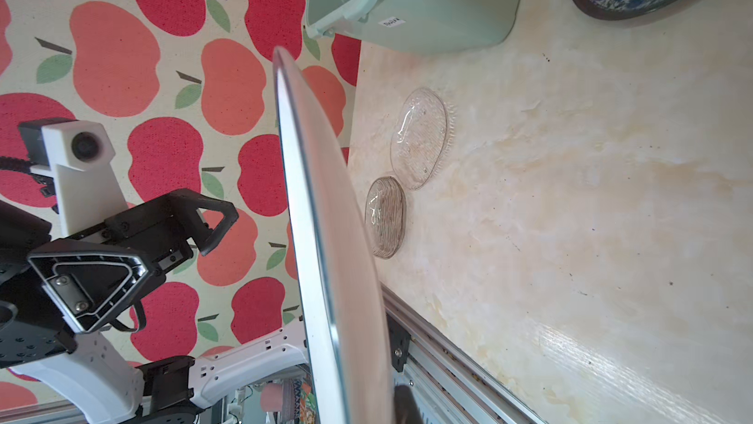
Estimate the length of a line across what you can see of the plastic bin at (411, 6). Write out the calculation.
Real size ≈ 28.9 cm
Opposite edges: (306, 7), (516, 7)
Size in the image = 516 - 306 = 210 px
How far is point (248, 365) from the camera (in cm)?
49.0
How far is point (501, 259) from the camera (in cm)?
37.3
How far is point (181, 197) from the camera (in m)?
0.29
